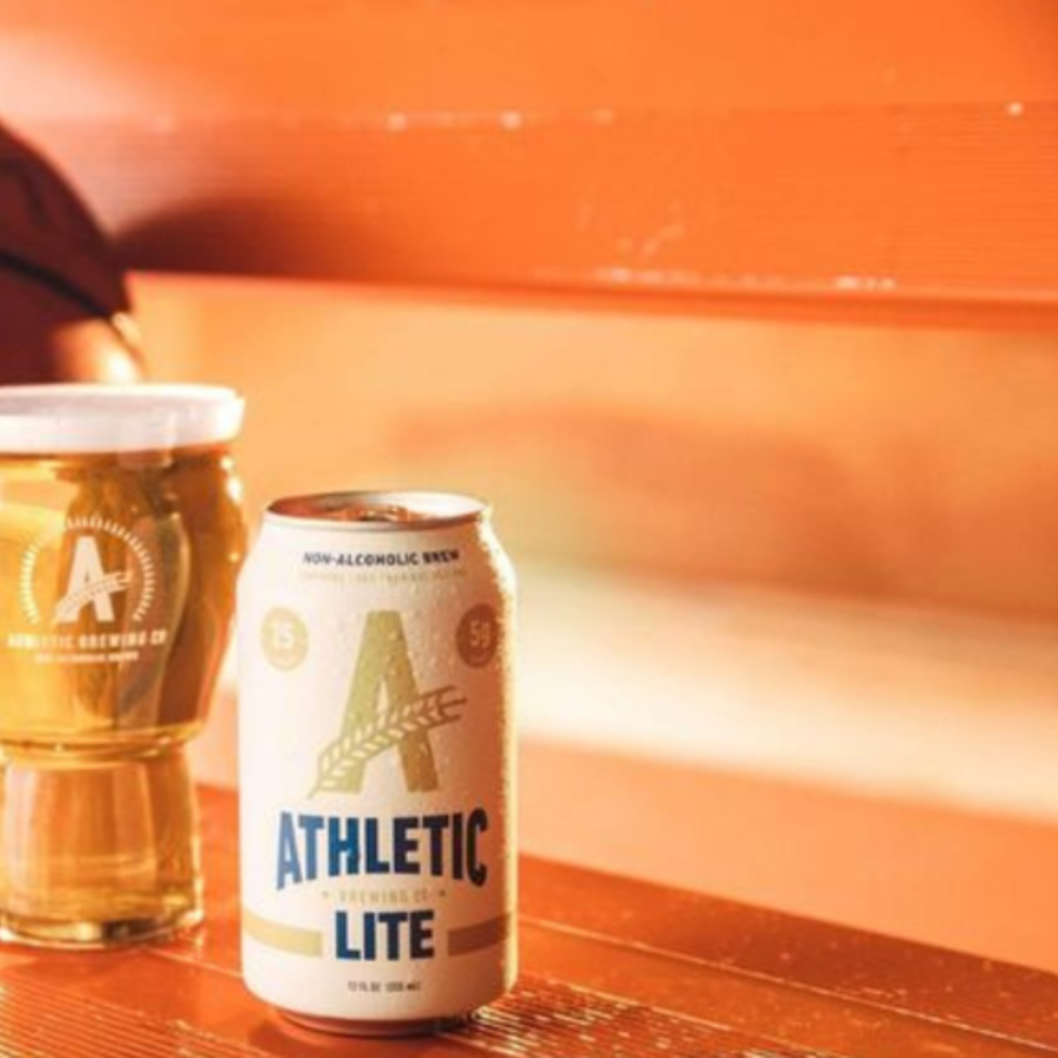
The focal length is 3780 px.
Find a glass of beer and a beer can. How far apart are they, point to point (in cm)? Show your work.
Glass of beer: pixel (83, 636), depth ≈ 99.0 cm
Beer can: pixel (377, 763), depth ≈ 91.5 cm
Gap in the image plane ≈ 7.8 cm
Depth gap = 99.0 − 91.5 = 7.5 cm
Total distance = √(gap in the image plane² + depth gap²) = √(7.8² + 7.5²) = 10.8 cm
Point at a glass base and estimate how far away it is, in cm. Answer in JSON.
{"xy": [90, 847], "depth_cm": 101.6}
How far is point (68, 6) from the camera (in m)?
1.366
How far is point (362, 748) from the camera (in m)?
0.915
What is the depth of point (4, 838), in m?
1.021
